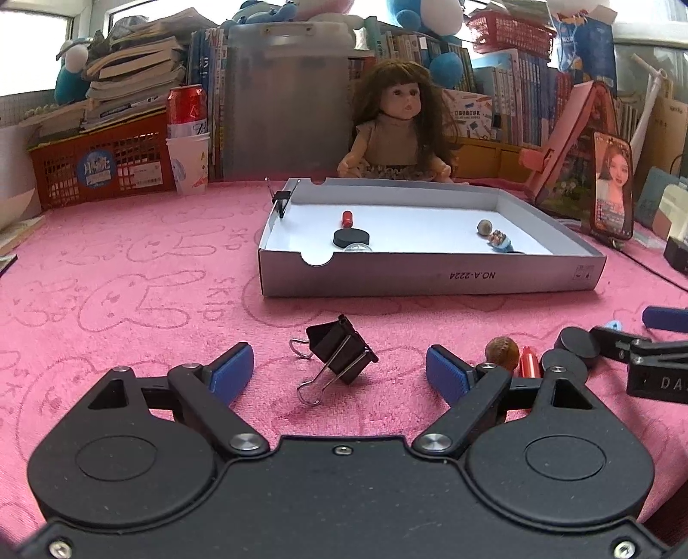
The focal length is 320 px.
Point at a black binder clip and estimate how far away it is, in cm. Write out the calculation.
Pixel: (340, 351)
Endpoints: (305, 330), (339, 380)
Apparent size = √((339 − 305)² + (380 − 330)²) = 60 px
Actual size ≈ 2.9 cm
Distance from the camera = focal length × actual size / apparent size = 320 × 2.9 / 60 = 15.5 cm
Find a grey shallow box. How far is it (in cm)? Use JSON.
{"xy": [430, 275], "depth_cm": 21.7}
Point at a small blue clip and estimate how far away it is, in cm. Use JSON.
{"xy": [501, 243], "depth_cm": 30.3}
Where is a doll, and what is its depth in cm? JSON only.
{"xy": [400, 125], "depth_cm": 48.2}
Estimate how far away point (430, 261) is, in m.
0.211
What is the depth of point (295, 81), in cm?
51.0
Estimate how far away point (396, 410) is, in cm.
14.1
